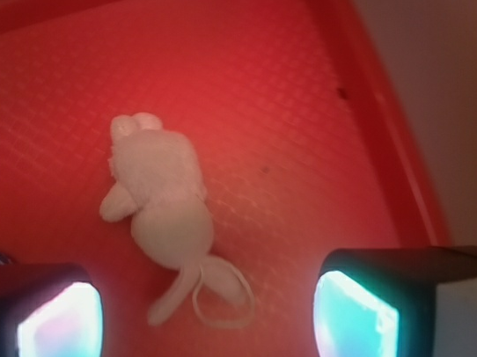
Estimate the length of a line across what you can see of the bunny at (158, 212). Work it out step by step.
Real span ~ 8.8 cm
Edges: (122, 115), (189, 294)
Apparent span = sqrt((189 - 122)**2 + (294 - 115)**2) = 191 px
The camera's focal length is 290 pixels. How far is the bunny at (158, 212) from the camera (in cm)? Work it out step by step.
Depth = focal length * real span / apparent span = 290 * 8.8 / 191 = 13.4 cm
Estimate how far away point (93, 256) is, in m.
0.152
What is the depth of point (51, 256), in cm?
15.2
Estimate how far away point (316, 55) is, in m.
0.174
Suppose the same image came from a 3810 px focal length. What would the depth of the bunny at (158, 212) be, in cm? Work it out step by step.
Depth = focal length * real span / apparent span = 3810 * 8.8 / 191 = 175.5 cm
